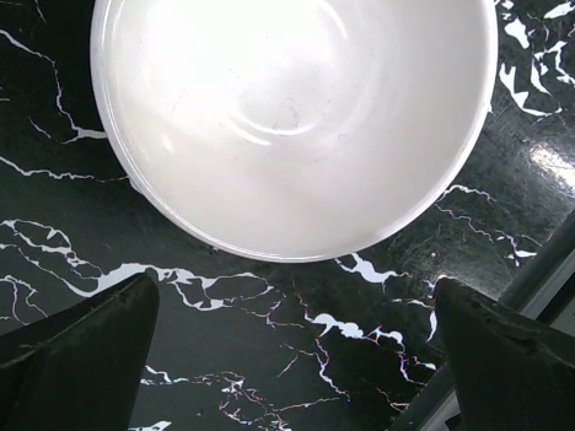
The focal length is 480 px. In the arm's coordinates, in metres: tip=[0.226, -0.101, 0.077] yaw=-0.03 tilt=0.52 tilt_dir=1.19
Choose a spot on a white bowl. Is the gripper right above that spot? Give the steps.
White bowl: pixel (293, 75)
Where the gripper would land: (292, 271)
Error right in the picture ≈ 0.008 m
Error up in the picture ≈ 0.058 m
Picture right, in the arm's axes = (cos(yaw), sin(yaw)) = (cos(-0.03), sin(-0.03)) = (1.000, -0.030)
Picture up, in the arm's axes = (-sin(yaw), cos(yaw)) = (0.030, 1.000)
Move = error right * picture right + error up * picture up = 0.008 * (1.000, -0.030) + 0.058 * (0.030, 1.000) = (0.010, 0.058) m
Goal = tip + move = (0.226, -0.101) + (0.010, 0.058) = (0.236, -0.043) m
Distance to move = sqrt(0.010^2 + 0.058^2) = 0.059 m
Lined up (within 0.02 m)? 0.059 >= 0.02, so no
